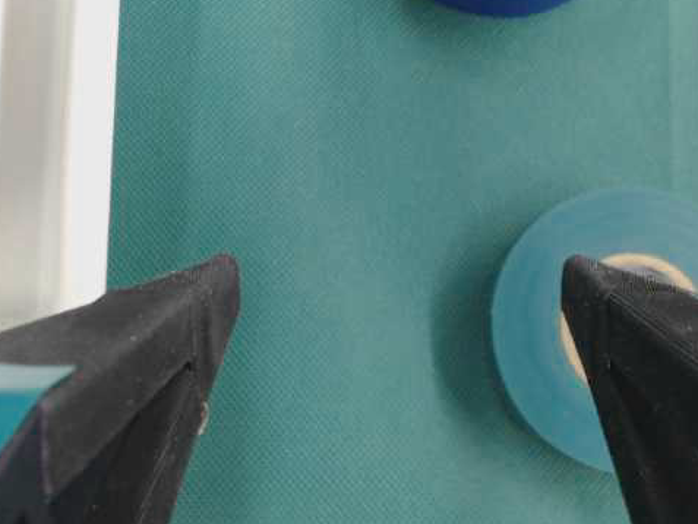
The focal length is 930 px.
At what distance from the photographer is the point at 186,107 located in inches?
9.89

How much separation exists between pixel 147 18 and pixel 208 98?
0.029 m

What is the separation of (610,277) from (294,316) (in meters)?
0.116

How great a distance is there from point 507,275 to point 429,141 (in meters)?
0.046

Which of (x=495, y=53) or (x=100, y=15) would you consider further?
(x=495, y=53)

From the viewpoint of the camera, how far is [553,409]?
0.224 meters

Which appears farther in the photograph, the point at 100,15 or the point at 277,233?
the point at 277,233

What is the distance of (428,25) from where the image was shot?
25.6 centimetres

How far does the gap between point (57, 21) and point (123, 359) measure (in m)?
0.160

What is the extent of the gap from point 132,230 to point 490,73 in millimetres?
106

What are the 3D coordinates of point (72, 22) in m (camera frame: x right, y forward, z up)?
(-0.059, 0.198, 0.051)

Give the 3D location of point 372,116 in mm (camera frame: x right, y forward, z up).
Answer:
(6, 252, 40)

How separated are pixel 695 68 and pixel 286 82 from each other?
0.373ft

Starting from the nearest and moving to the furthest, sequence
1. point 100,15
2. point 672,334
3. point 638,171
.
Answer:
point 672,334 < point 100,15 < point 638,171

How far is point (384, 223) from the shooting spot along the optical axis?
248mm

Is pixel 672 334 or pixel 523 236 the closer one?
pixel 672 334

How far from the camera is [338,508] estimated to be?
0.775 ft

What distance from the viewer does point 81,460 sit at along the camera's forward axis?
0.111 meters

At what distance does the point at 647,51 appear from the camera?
255 millimetres

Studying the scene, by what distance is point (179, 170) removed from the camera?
0.816ft

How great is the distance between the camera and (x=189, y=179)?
248 millimetres

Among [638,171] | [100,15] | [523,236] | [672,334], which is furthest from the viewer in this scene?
[638,171]

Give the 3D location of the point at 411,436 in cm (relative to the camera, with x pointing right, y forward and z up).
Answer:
(1.6, 23.9, -4.5)
